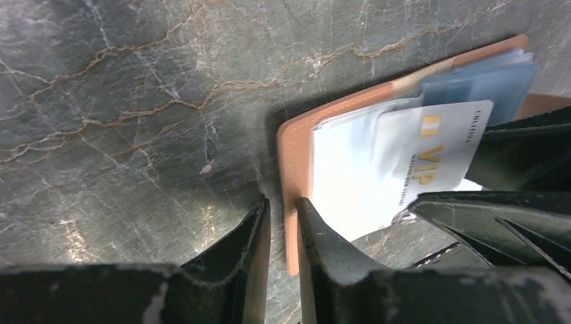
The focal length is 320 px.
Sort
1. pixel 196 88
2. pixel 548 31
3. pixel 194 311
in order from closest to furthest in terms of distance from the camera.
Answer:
pixel 194 311 → pixel 196 88 → pixel 548 31

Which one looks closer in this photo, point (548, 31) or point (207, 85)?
point (207, 85)

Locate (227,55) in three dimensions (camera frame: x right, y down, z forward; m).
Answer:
(-0.019, -0.034, 0.103)

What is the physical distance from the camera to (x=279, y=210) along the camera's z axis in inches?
6.25

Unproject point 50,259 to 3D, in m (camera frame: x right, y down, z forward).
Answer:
(-0.082, 0.034, 0.111)

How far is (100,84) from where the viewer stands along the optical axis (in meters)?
0.090

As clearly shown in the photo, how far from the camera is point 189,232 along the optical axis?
137mm

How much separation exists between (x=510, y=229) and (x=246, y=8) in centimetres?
13.9

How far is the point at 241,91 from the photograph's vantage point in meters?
0.113

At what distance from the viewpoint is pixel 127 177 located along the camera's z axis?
4.28 inches

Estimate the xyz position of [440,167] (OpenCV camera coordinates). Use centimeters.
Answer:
(8.4, 0.3, 17.3)

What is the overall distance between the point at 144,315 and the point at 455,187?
19.2 centimetres

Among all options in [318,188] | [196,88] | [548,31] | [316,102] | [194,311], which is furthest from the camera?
[548,31]

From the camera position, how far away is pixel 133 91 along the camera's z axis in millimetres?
95

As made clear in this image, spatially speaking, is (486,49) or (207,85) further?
(486,49)

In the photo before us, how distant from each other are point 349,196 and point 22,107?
136 millimetres

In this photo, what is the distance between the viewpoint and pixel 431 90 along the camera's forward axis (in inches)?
5.97

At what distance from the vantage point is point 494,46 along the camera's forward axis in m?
0.168

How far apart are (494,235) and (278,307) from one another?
13.8 centimetres

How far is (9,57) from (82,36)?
0.017m

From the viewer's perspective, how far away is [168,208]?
0.125 meters

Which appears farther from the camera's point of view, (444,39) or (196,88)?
(444,39)

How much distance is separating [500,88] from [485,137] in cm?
2.7
